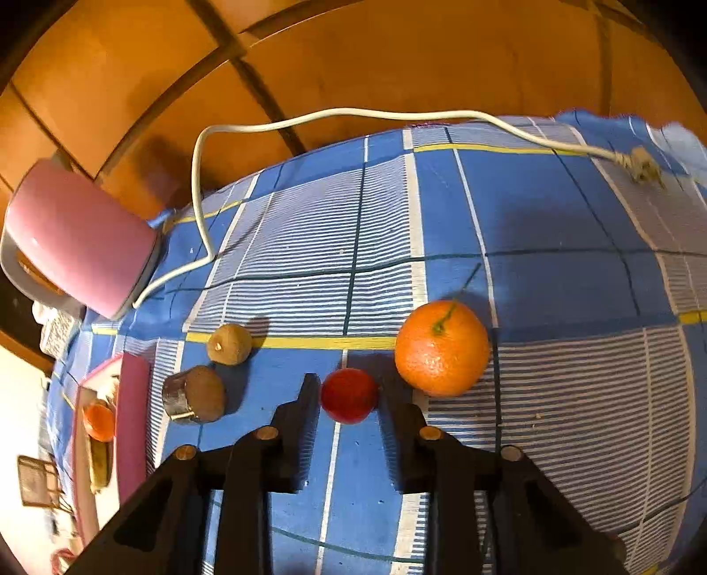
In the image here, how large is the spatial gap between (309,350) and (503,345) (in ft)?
0.331

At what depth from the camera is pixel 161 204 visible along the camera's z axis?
35.3 cm

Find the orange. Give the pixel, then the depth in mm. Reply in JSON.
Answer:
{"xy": [442, 349], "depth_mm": 95}

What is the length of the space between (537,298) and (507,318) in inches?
0.82

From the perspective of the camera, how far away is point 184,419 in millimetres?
126

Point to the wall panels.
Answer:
(397,58)

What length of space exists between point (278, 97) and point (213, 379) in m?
0.279

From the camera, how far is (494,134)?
17.1 cm

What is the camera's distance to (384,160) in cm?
19.8

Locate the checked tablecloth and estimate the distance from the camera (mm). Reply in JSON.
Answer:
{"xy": [552, 212], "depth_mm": 127}

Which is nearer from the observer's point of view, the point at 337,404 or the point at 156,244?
the point at 337,404

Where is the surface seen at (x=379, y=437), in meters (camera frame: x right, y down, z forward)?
(0.015, 0.059, 0.116)

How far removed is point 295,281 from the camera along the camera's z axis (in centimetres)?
17.5

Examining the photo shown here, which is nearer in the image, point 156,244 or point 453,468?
point 453,468

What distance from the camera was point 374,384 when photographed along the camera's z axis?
11.5cm

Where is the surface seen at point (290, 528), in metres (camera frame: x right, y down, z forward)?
(-0.030, 0.112, 0.104)

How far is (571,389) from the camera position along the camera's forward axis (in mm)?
89

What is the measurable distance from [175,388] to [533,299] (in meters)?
0.198

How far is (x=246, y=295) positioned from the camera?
0.184 metres
